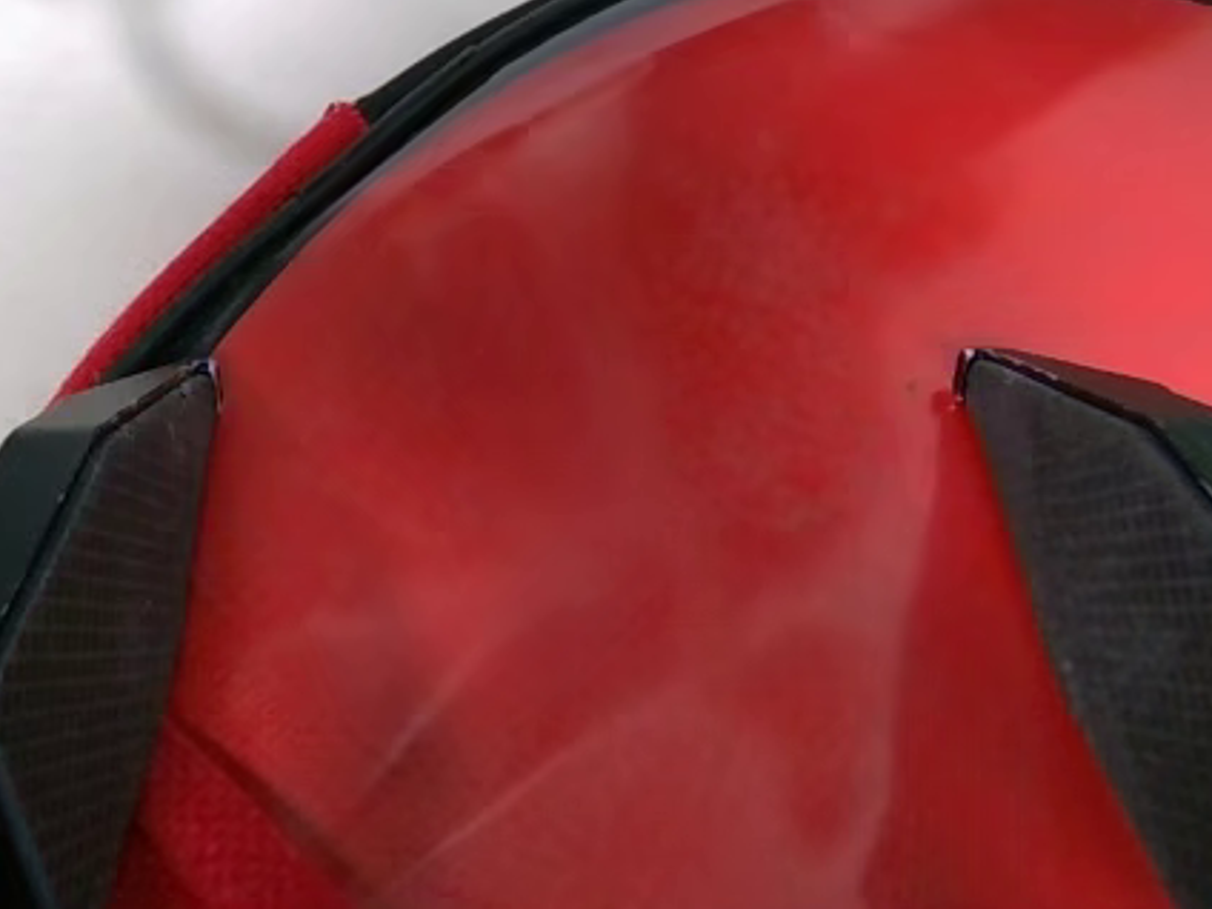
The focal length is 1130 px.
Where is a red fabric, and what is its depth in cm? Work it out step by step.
Location: (333, 132)
Edge pixels: (61, 386), (358, 109)
Size in pixels = sqrt((358 - 61)**2 + (386 - 109)**2) = 406 px
Physical size ~ 4.1 cm
Distance = focal length * physical size / size in pixels = 1130 * 4.1 / 406 = 11.4 cm
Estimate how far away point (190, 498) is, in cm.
9.3
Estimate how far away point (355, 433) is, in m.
0.101
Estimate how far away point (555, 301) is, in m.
0.109
